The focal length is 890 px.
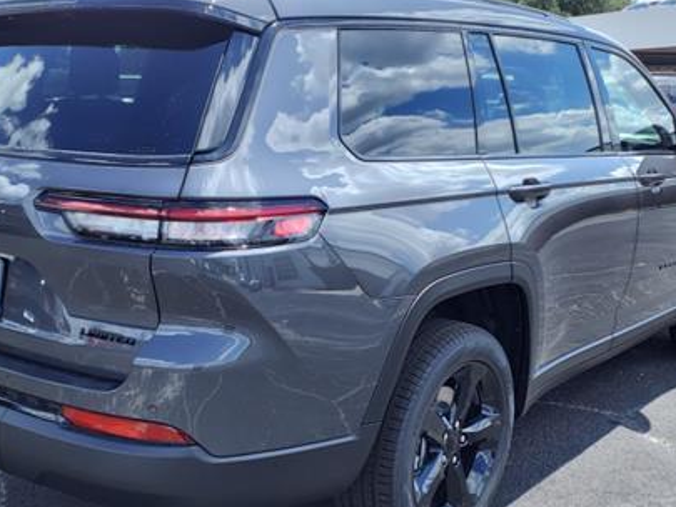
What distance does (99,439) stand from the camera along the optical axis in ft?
7.49

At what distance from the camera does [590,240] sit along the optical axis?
11.8ft

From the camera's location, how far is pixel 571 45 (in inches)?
151

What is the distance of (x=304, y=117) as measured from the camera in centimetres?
243

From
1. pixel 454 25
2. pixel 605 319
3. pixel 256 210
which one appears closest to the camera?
pixel 256 210

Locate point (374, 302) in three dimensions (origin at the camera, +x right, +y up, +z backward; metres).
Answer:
(0.10, -0.14, -2.48)

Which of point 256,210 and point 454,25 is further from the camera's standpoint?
point 454,25

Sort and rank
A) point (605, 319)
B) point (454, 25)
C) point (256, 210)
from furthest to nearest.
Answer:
1. point (605, 319)
2. point (454, 25)
3. point (256, 210)

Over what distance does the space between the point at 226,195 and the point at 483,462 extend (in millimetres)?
1577

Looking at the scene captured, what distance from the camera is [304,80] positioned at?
2.47m

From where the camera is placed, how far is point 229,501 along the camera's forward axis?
234 cm

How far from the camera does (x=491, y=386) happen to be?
125 inches

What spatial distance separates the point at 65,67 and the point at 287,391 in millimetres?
1151

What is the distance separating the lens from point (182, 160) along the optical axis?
223 cm

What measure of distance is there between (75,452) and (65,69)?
111 centimetres

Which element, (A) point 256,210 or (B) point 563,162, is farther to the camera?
(B) point 563,162

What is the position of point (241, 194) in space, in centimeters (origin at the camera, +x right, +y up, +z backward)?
(-24, 15, -222)

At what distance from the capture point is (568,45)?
150 inches

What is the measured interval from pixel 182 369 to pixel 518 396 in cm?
165

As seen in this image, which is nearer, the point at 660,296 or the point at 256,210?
the point at 256,210

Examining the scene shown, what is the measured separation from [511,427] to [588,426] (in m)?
1.11

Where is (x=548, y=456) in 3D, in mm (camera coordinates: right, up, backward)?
(912, -881, -3881)

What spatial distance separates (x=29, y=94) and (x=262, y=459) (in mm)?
1269
